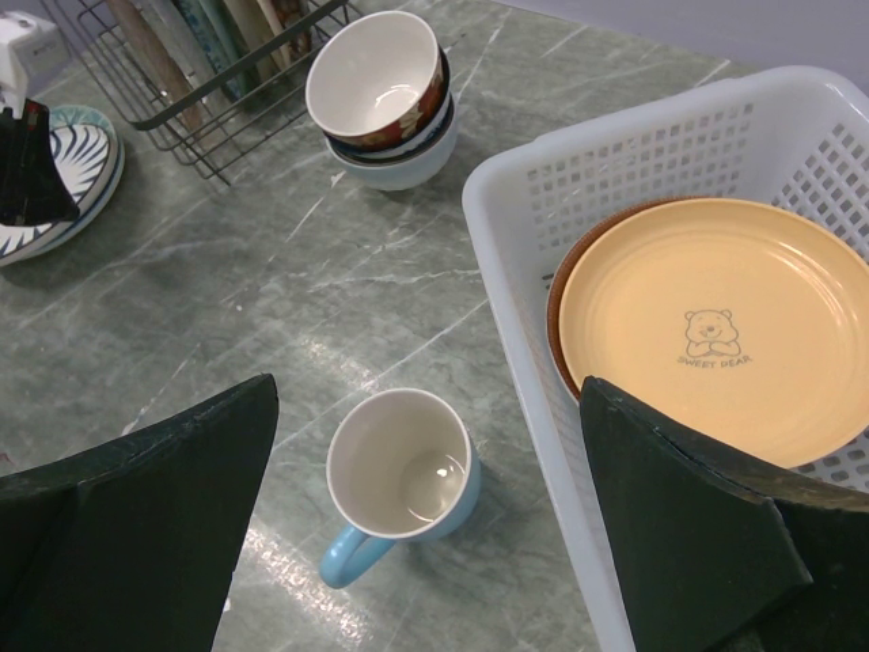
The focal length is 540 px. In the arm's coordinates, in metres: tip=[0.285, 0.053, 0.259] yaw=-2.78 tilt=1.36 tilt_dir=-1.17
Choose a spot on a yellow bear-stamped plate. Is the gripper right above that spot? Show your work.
Yellow bear-stamped plate: pixel (723, 309)
Going straight down, the gripper lands at: (509, 514)
Error right in the image ≈ 0.157 m
Error up in the image ≈ 0.127 m
Image right, in the arm's axes = (cos(yaw), sin(yaw)) = (cos(-2.78), sin(-2.78)) = (-0.935, -0.354)
Image up, in the arm's axes = (-sin(yaw), cos(yaw)) = (0.354, -0.935)
Move = error right * image right + error up * image up = 0.157 * (-0.935, -0.354) + 0.127 * (0.354, -0.935) = (-0.102, -0.174) m
New position = tip + move = (0.285, 0.053) + (-0.102, -0.174) = (0.183, -0.121) m
Distance to move = sqrt((-0.102)^2 + (-0.174)^2) = 0.202 m
Lined up (within 0.02 m)? 0.202 >= 0.02, so no
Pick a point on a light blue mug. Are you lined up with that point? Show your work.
Light blue mug: pixel (402, 462)
Going straight down, the gripper lands at: (509, 514)
Error right in the image ≈ -0.070 m
Error up in the image ≈ 0.032 m
Image right, in the arm's axes = (cos(yaw), sin(yaw)) = (cos(-2.78), sin(-2.78)) = (-0.935, -0.354)
Image up, in the arm's axes = (-sin(yaw), cos(yaw)) = (0.354, -0.935)
Move = error right * image right + error up * image up = -0.070 * (-0.935, -0.354) + 0.032 * (0.354, -0.935) = (0.077, -0.005) m
New position = tip + move = (0.285, 0.053) + (0.077, -0.005) = (0.362, 0.048) m
Distance to move = sqrt(0.077^2 + (-0.005)^2) = 0.077 m
Lined up (within 0.02 m)? 0.077 >= 0.02, so no
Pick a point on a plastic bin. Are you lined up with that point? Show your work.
Plastic bin: pixel (777, 136)
Going straight down, the gripper lands at: (509, 514)
Error right in the image ≈ 0.210 m
Error up in the image ≈ 0.239 m
Image right, in the arm's axes = (cos(yaw), sin(yaw)) = (cos(-2.78), sin(-2.78)) = (-0.935, -0.354)
Image up, in the arm's axes = (-sin(yaw), cos(yaw)) = (0.354, -0.935)
Move = error right * image right + error up * image up = 0.210 * (-0.935, -0.354) + 0.239 * (0.354, -0.935) = (-0.112, -0.298) m
New position = tip + move = (0.285, 0.053) + (-0.112, -0.298) = (0.173, -0.245) m
Distance to move = sqrt((-0.112)^2 + (-0.298)^2) = 0.318 m
Lined up (within 0.02 m)? 0.318 >= 0.02, so no
